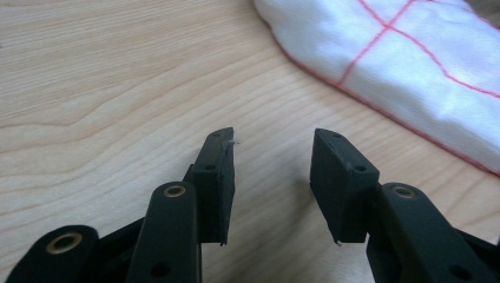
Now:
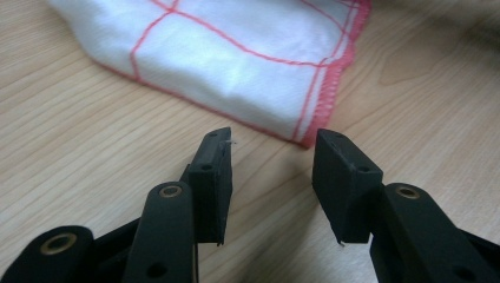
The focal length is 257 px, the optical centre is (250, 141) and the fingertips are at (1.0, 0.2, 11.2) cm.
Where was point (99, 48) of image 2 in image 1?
[315, 52]
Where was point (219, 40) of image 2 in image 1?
[433, 63]
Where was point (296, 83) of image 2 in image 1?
out of view
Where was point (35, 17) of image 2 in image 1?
[229, 10]
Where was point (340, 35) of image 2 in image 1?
out of view
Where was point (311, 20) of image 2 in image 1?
out of view
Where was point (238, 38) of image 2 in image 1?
[445, 63]
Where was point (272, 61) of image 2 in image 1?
[478, 92]
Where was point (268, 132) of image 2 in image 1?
[468, 160]
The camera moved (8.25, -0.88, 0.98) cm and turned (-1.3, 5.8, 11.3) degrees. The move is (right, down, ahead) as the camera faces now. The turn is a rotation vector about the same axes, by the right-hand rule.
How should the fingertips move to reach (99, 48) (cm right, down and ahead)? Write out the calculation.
In image 1: (315, 52)
Lens distortion: small
With the camera's turn undone = (315, 52) rotated by (1.3, -5.8, -11.3) degrees = (270, 39)
Parallax in x = 270 − 99 = 171 px
Pixels from centre = 270 − 250 = 20 px
Depth = (focal length × move right − pixels from centre × move ahead) / parallax = (257 × 8.25 − 20 × 0.98) / 171 = (2120.25 − 19.6) / 171 = 2100.65 / 171 = 12.3 cm
Right of the camera = (x − centre x) × depth / focal length = (99 − 250) × 12.3 / 257 = -7.2 cm
Down from the camera = (y − centre y) × depth / focal length = (48 − 141) × 12.3 / 257 = -4.5 cm
From the fingertips = (right, down, depth) − fingertips = (-7.2, -4.5, 12.3) − (1.0, 0.2, 11.2) = (-8.2, -4.7, 1.1) cm
Between the fingers? no
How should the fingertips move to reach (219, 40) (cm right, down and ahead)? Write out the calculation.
In image 1: (433, 63)
Lens distortion: small
With the camera's turn undone = (433, 63) rotated by (1.3, -5.8, -11.3) degrees = (380, 31)
Parallax in x = 380 − 219 = 161 px
Pixels from centre = 380 − 250 = 130 px
Depth = (focal length × move right − pixels from centre × move ahead) / parallax = (257 × 8.25 − 130 × 0.98) / 161 = (2120.25 − 127.4) / 161 = 1992.85 / 161 = 12.4 cm
Right of the camera = (x − centre x) × depth / focal length = (219 − 250) × 12.4 / 257 = -1.5 cm
Down from the camera = (y − centre y) × depth / focal length = (40 − 141) × 12.4 / 257 = -4.9 cm
From the fingertips = (right, down, depth) − fingertips = (-1.5, -4.9, 12.4) − (1.0, 0.2, 11.2) = (-2.5, -5.1, 1.2) cm
Between the fingers? no
